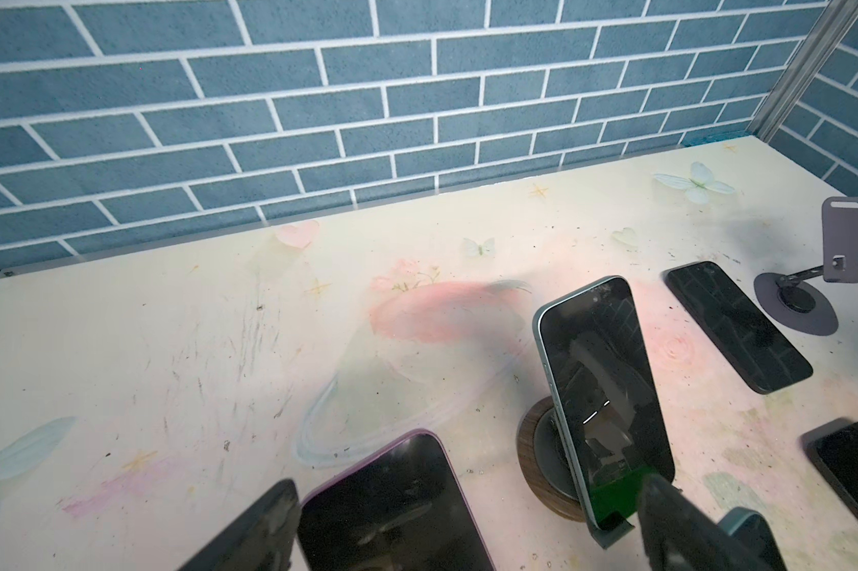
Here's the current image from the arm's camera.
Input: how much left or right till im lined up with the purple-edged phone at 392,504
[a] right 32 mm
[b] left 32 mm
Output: [b]
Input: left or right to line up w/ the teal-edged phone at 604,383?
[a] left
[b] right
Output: [b]
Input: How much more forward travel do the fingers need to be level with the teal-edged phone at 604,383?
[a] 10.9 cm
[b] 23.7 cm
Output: [a]
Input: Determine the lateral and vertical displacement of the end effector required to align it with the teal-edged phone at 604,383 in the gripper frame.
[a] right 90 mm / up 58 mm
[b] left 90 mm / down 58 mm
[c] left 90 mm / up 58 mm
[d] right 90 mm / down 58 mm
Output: [d]
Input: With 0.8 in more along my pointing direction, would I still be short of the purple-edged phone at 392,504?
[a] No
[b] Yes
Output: [b]
